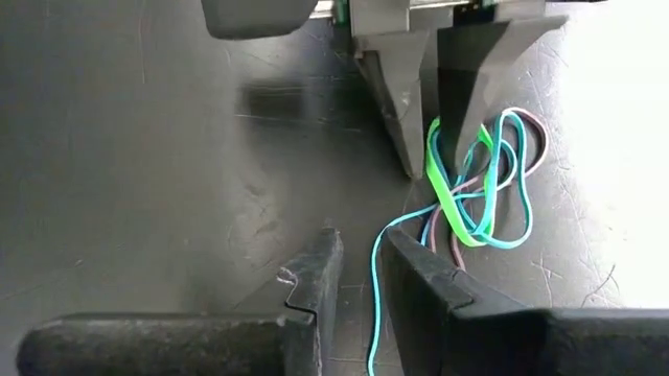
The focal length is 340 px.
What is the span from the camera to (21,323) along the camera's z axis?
0.140 m

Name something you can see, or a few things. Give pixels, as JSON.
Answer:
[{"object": "green band", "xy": [444, 183]}]

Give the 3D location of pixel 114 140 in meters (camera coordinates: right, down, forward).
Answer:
(-0.105, -0.023, 0.163)

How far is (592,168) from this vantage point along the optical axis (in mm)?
190

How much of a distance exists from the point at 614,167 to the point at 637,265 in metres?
0.054

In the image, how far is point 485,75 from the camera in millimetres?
143

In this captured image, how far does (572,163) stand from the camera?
18.9cm

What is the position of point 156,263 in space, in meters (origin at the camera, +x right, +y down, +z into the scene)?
(-0.078, 0.033, 0.151)

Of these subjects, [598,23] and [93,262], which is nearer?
[93,262]

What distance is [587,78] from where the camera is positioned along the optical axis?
20.5 centimetres

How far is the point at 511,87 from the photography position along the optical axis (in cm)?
19.7

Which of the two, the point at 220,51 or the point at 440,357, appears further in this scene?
the point at 220,51

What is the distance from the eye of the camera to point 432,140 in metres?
0.173

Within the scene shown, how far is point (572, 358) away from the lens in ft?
0.121

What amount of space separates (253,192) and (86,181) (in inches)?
3.01

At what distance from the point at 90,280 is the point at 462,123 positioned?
0.583ft

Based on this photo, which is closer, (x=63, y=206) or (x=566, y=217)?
(x=63, y=206)

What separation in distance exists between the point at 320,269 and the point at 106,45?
6.97 inches
